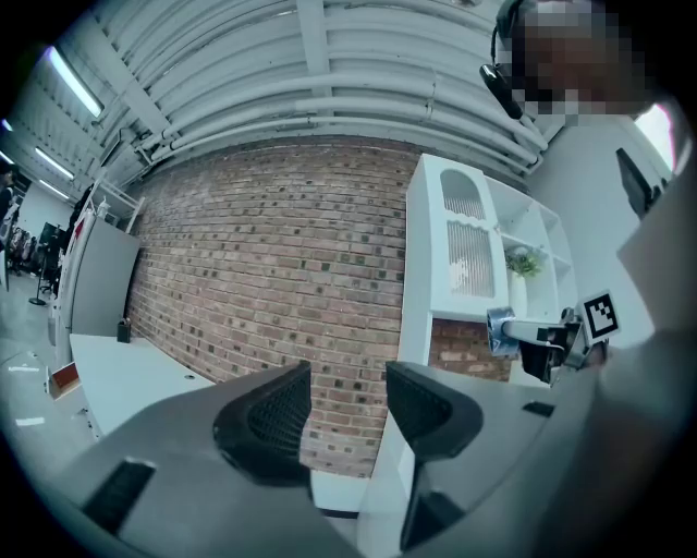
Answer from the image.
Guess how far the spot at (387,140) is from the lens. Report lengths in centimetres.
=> 105.1
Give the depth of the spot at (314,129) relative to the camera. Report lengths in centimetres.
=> 106.7
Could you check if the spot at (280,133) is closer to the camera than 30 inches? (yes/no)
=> No
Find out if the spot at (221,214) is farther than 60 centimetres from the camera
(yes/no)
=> Yes
